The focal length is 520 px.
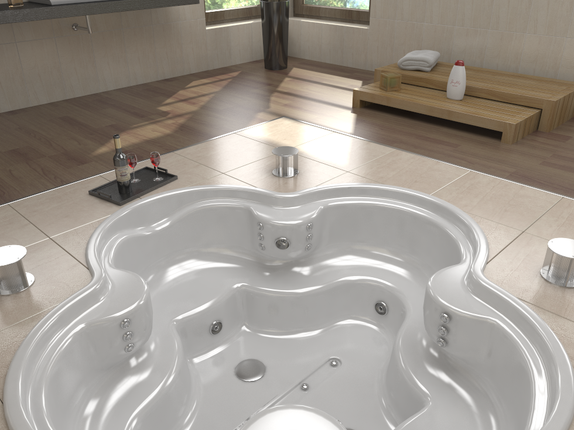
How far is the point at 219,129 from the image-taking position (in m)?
3.64

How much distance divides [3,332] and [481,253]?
182cm

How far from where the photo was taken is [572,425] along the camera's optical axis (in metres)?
1.40

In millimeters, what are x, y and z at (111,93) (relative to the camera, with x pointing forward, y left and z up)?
(4544, 1537, 1068)

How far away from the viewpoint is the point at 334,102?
13.9ft

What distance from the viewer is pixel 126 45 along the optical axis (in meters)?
4.61

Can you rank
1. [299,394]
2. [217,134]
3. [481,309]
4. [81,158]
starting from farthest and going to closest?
[217,134], [81,158], [299,394], [481,309]

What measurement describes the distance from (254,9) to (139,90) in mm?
1847

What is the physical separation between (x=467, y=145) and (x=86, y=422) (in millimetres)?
2645

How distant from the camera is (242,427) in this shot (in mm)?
1468

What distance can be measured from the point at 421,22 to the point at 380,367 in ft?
11.1

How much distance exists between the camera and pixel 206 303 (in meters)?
2.53

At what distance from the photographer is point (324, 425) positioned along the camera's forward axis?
147 cm

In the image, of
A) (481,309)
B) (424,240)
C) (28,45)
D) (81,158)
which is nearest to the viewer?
(481,309)

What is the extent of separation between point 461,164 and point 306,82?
2.20 meters

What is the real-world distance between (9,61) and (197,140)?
1754 millimetres

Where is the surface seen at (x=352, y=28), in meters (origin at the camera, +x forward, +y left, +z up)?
(5.22, -0.66, 1.88)

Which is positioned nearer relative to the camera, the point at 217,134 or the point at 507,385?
the point at 507,385

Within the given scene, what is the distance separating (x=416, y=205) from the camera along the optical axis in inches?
105

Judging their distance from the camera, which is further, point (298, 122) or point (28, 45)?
point (28, 45)

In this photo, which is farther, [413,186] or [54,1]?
[54,1]

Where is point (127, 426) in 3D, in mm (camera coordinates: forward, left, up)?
(1894, 580, -771)

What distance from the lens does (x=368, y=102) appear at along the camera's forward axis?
163 inches
